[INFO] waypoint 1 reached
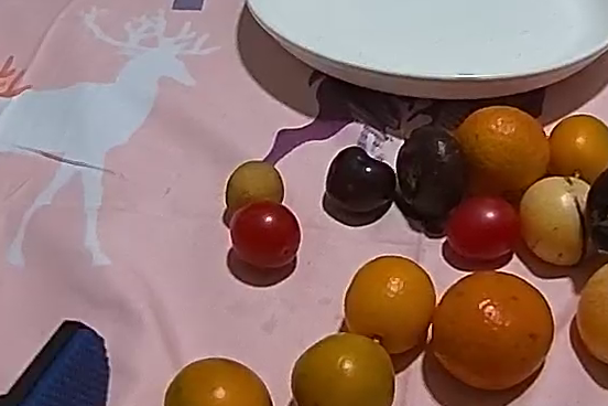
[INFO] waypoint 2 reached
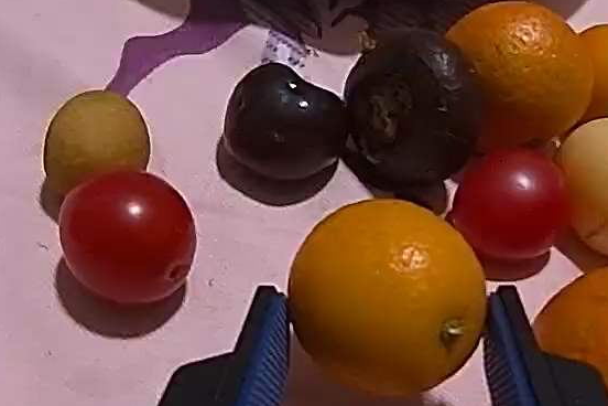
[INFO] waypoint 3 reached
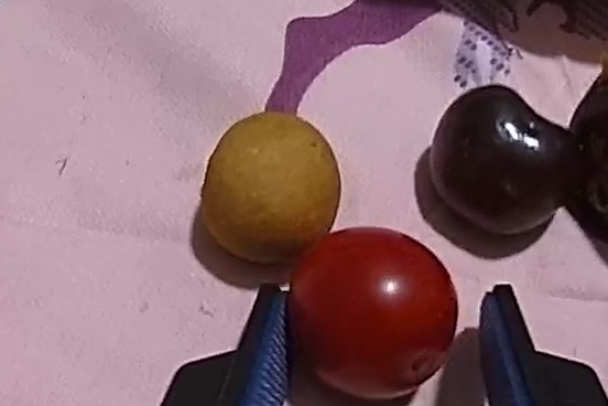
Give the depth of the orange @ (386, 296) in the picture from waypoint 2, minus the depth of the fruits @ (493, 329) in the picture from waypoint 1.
-12.2 cm
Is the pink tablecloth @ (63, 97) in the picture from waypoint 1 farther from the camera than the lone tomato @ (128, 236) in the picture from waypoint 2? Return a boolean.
true
